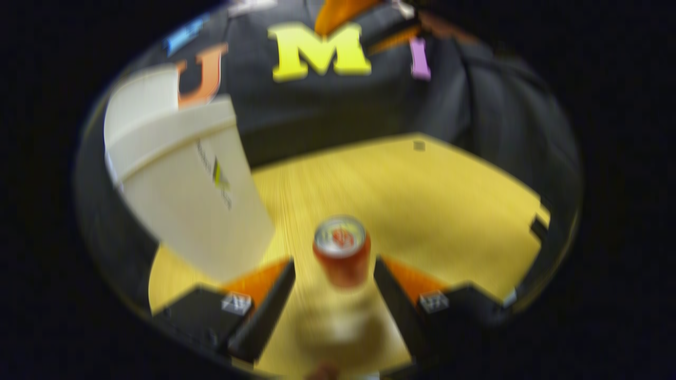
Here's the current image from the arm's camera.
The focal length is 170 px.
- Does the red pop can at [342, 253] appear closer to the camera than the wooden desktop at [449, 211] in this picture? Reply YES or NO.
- YES.
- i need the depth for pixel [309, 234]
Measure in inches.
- 11.4 in.
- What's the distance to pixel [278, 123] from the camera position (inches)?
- 18.5 in.
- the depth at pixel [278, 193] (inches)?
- 16.6 in.
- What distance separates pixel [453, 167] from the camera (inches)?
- 17.3 in.
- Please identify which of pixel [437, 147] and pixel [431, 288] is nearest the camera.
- Pixel [431, 288].
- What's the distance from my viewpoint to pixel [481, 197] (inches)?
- 12.3 in.
